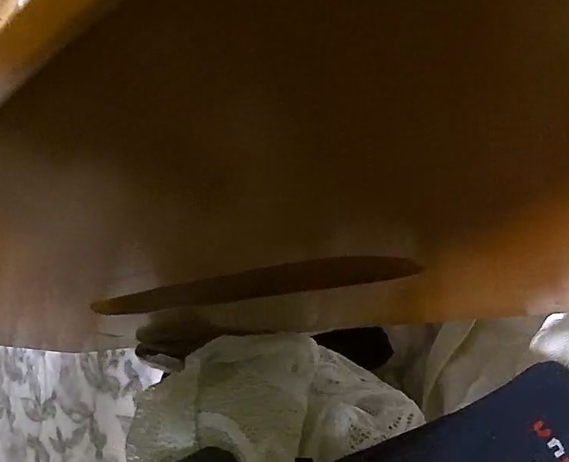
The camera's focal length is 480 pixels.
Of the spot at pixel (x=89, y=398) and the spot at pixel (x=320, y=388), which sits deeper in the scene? spot at pixel (x=89, y=398)
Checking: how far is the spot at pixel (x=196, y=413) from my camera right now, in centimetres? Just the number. 15.6
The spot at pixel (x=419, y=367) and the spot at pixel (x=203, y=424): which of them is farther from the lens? spot at pixel (x=419, y=367)
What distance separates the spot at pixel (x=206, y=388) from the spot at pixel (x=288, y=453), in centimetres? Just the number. 3.8
